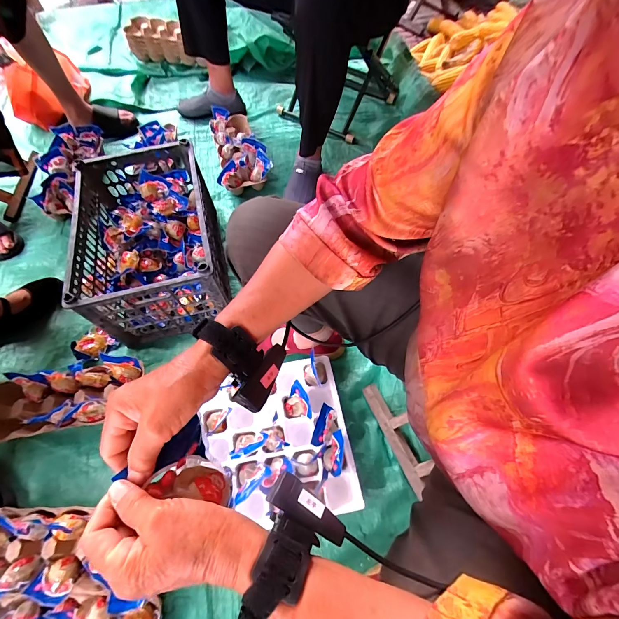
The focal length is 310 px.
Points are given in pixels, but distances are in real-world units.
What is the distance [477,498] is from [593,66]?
0.280 metres

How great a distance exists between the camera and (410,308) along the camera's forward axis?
0.401 metres

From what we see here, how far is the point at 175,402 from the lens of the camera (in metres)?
0.249

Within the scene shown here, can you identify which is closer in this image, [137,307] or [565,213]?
[565,213]

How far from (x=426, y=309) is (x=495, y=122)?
0.508 feet

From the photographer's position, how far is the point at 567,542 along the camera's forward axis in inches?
7.40

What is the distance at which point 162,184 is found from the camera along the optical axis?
945 mm

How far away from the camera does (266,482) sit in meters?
0.615

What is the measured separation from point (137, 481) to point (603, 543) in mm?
316

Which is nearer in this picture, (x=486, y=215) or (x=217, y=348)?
(x=486, y=215)

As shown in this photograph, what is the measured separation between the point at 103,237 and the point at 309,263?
0.818 metres

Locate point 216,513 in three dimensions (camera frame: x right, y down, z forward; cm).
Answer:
(-7.1, 15.6, 22.6)

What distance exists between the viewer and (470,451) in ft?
0.787

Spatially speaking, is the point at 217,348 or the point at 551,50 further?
the point at 217,348

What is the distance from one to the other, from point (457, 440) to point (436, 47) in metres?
1.911

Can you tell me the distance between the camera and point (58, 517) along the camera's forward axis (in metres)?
0.607

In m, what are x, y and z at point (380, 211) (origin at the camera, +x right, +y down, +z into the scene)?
(0.064, -0.090, 0.290)

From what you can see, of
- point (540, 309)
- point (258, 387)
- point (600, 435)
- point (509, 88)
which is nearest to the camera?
point (600, 435)

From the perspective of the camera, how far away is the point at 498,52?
0.195 meters

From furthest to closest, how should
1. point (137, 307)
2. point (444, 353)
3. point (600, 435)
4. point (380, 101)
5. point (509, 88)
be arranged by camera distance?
point (380, 101) > point (137, 307) > point (444, 353) > point (509, 88) > point (600, 435)

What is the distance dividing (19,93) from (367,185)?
184.5 centimetres

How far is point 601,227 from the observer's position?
0.169m

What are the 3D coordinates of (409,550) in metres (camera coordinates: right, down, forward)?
(0.105, 0.255, 0.321)
